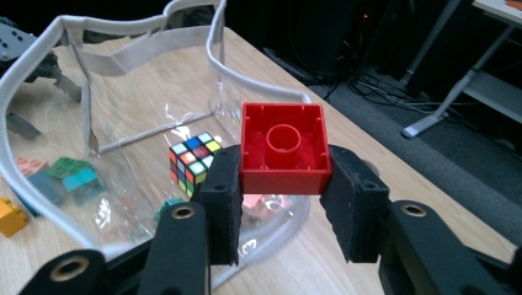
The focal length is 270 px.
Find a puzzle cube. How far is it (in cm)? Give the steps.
Position in the image: (191, 154)
Edges: (174, 180), (208, 135)
Size in the image = √((208 - 174)² + (180 - 135)²) = 56 px
Actual size ≈ 7.4 cm
Distance from the camera = focal length · actual size / size in the image = 270 · 7.4 / 56 = 35.7 cm
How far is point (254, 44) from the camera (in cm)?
174.9
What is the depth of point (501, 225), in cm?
126.2
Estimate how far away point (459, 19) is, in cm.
159.0
